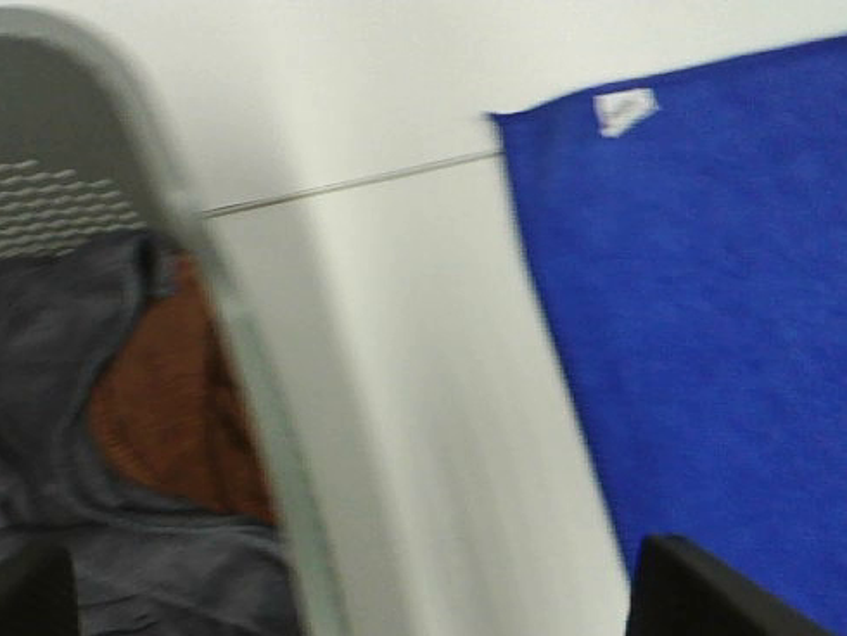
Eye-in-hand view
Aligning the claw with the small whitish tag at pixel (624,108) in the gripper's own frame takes 14.6 centimeters to the right and 4.5 centimeters up.
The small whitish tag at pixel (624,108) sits 44.3 centimeters from the camera.
